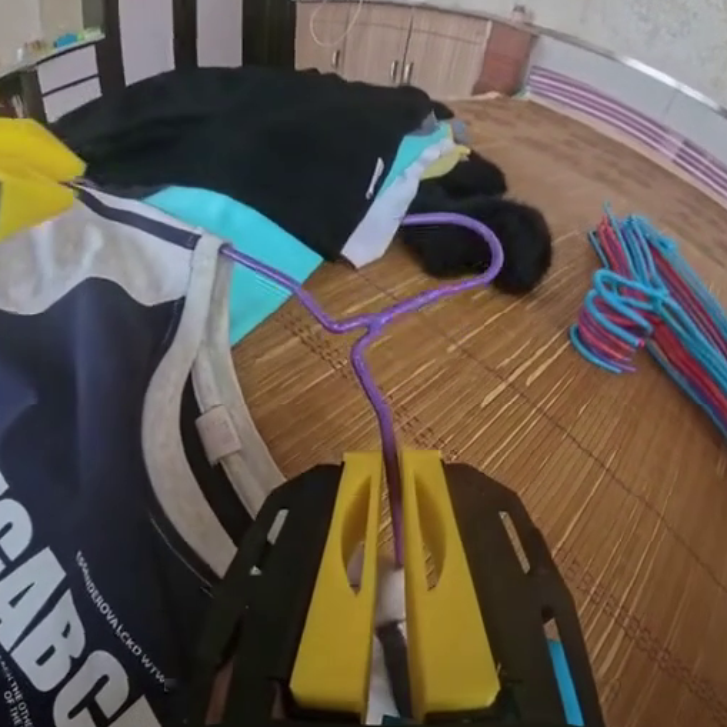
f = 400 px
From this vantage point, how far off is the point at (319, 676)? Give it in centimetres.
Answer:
Approximately 5.1 centimetres
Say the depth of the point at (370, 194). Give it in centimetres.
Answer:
Approximately 45.6 centimetres
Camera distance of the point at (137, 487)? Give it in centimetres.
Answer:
Approximately 21.4 centimetres
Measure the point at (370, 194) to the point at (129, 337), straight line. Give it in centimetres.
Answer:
Approximately 30.7 centimetres
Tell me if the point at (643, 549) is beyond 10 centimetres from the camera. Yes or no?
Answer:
Yes
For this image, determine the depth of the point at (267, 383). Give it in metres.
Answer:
Approximately 0.343 metres
